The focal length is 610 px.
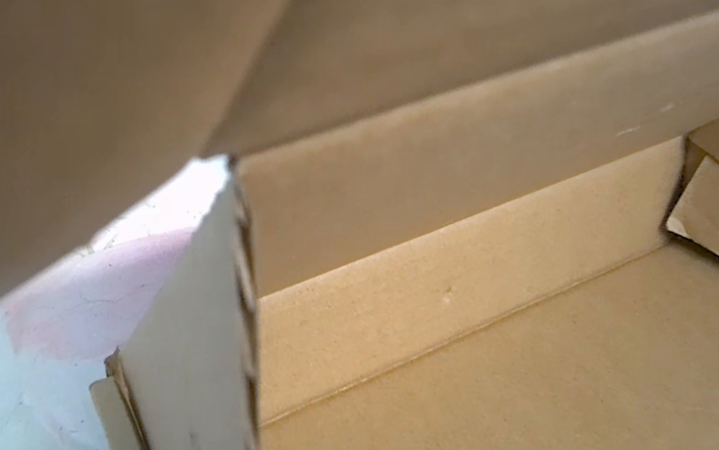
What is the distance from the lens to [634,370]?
0.269 metres

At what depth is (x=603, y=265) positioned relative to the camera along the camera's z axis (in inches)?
11.83

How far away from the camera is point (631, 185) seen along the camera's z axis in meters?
0.285

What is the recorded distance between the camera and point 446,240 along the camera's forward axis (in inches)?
9.14

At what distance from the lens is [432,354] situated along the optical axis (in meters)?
0.255

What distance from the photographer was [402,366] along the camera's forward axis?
0.248 m

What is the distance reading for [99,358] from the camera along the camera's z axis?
243 mm

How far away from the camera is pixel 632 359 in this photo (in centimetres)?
27.3

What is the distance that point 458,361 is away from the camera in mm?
255
